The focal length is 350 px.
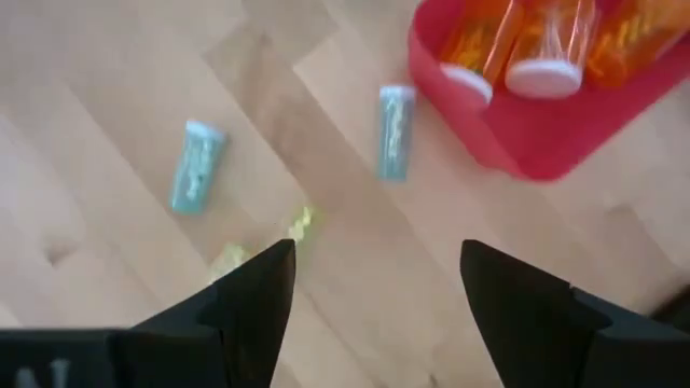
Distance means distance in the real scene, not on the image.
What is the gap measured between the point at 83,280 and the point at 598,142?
38.3 centimetres

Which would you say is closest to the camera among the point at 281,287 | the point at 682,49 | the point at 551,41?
the point at 281,287

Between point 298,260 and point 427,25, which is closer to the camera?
point 427,25

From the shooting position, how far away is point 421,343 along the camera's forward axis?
0.265 meters

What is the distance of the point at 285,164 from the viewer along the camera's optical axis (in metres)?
0.261

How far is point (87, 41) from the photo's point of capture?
258 millimetres

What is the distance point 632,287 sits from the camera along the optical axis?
0.264 meters

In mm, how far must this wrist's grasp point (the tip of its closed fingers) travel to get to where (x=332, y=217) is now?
154

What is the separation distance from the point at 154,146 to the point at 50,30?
0.117m

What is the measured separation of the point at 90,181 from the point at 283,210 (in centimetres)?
14.9

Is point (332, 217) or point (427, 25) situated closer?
point (427, 25)

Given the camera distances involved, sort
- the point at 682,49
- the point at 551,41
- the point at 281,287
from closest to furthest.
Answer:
the point at 281,287 → the point at 551,41 → the point at 682,49

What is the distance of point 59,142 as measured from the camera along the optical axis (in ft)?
0.850

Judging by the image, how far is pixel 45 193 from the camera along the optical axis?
0.260 m

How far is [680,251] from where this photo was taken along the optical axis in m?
0.263

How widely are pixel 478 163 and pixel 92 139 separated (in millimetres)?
293

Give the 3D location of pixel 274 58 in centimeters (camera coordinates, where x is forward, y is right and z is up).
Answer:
(25.9, -5.4, 10.1)

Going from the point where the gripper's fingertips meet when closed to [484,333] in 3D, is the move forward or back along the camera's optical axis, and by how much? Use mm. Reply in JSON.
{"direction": "back", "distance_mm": 21}

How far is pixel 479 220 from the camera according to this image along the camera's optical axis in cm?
26.2

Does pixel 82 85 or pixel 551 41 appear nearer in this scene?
pixel 551 41

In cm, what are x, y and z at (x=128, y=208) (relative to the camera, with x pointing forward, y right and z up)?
(26.1, -16.5, -1.2)

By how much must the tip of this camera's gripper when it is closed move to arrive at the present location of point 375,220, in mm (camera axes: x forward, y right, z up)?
(153, 12, -2)

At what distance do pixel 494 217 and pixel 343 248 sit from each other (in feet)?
0.385

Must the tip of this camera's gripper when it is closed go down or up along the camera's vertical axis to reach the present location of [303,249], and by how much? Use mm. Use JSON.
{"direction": "down", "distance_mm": 24}

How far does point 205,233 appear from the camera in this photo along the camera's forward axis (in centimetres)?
26.2

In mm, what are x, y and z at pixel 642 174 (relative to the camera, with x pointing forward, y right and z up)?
(261, 227, 15)

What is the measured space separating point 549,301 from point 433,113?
0.214m
